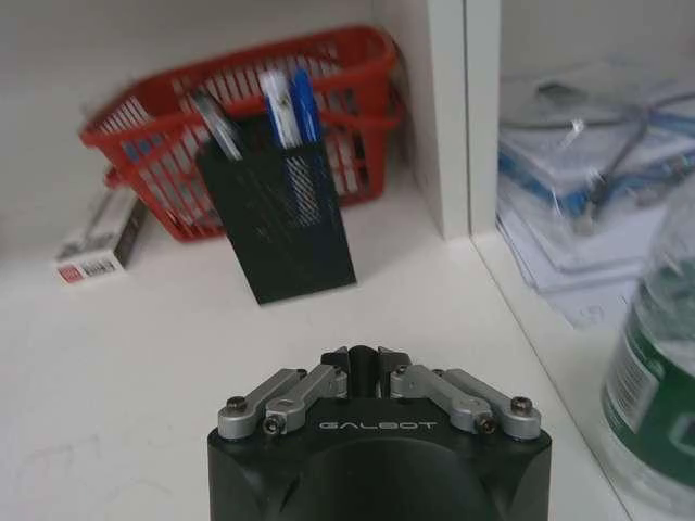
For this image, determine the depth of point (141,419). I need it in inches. 9.7 inches or so.
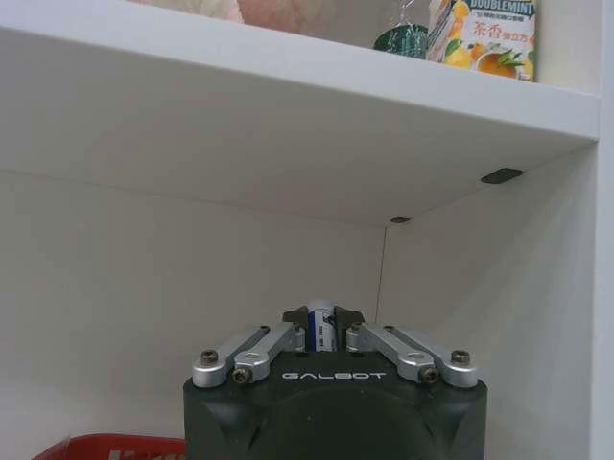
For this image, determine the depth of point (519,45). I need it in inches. 6.8 inches or so.
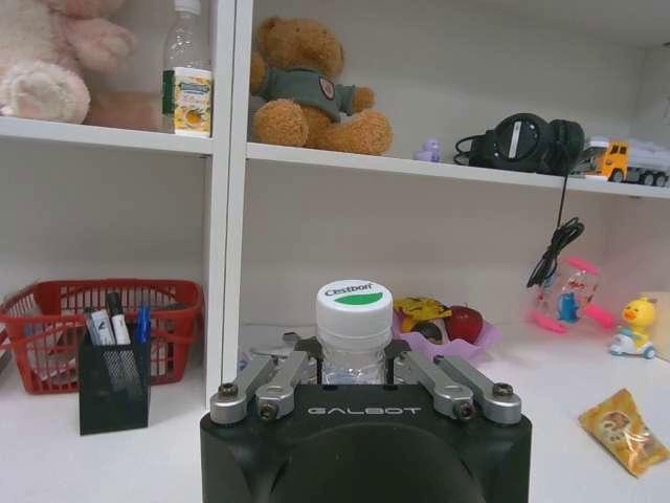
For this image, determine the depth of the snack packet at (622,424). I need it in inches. 20.1 inches or so.
